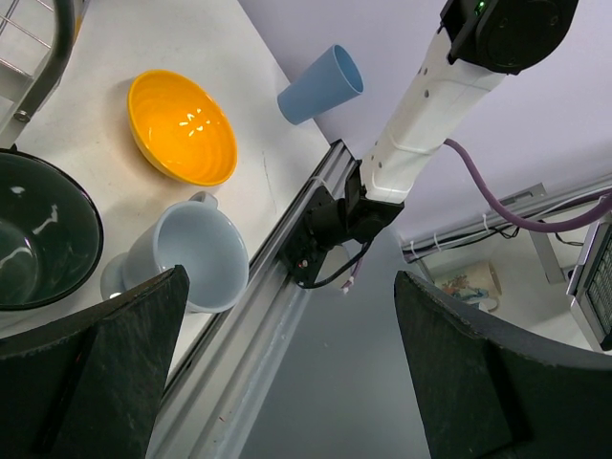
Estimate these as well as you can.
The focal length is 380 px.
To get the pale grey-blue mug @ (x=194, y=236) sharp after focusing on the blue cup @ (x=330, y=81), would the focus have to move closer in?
yes
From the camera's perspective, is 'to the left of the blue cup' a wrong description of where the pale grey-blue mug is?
no
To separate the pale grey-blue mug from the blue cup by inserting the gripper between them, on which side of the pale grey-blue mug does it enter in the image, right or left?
right
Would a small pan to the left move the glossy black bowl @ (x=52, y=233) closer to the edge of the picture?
no
